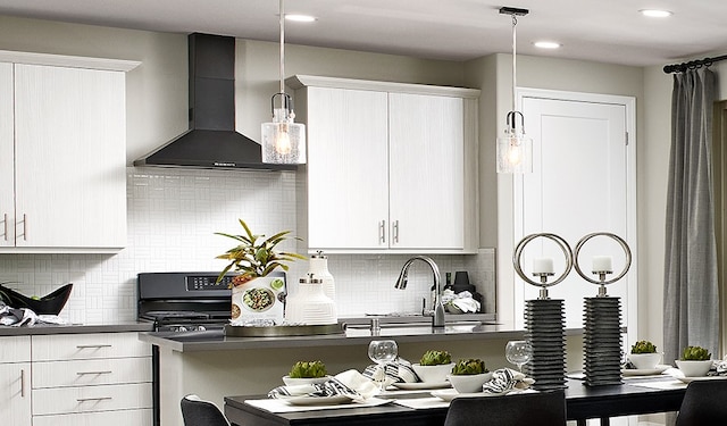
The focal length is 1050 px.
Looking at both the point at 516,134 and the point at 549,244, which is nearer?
the point at 516,134

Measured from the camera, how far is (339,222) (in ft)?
19.8

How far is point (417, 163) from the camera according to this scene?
20.7ft

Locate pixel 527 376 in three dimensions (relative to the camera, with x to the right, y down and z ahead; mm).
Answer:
(589, 587, 3770)

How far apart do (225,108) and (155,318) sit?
1239 mm

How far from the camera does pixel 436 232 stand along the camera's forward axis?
634cm

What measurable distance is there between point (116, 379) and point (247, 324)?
1.32 m

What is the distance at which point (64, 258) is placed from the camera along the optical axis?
18.2ft

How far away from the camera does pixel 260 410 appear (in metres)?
3.00

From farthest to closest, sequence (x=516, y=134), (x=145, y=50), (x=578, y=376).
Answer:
1. (x=145, y=50)
2. (x=516, y=134)
3. (x=578, y=376)

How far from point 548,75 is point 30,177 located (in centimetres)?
323

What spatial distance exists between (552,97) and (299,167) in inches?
67.7

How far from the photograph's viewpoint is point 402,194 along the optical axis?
6.25 metres

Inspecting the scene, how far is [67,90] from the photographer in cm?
535

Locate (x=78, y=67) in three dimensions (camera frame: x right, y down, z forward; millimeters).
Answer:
(-1458, -745, 5383)

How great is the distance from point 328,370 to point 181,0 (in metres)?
1.98

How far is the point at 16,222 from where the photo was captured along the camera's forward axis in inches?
205

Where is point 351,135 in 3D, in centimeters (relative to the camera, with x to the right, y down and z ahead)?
(-7, -45, 610)

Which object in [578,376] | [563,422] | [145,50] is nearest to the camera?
[563,422]

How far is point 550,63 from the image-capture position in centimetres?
664

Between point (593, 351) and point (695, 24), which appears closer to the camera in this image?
point (593, 351)

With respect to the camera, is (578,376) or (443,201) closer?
(578,376)

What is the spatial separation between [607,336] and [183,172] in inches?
120
